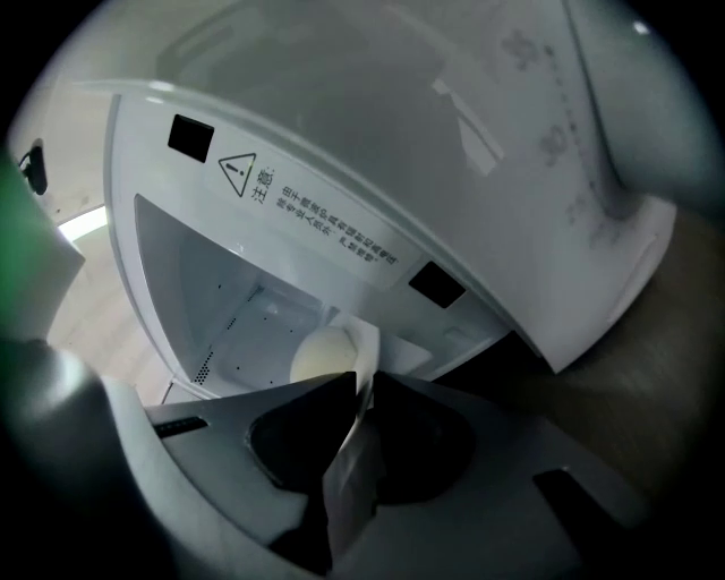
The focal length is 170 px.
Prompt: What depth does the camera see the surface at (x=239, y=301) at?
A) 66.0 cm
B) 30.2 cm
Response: B) 30.2 cm

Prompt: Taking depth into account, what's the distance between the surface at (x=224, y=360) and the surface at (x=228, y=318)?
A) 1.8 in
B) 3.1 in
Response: B) 3.1 in

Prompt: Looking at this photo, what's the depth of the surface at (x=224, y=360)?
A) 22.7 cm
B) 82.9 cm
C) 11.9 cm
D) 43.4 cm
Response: A) 22.7 cm

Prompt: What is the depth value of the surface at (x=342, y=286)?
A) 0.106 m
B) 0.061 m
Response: B) 0.061 m

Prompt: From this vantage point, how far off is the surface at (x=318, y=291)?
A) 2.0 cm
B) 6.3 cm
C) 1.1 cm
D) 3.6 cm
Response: B) 6.3 cm

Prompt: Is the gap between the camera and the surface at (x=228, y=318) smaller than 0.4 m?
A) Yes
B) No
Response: A) Yes

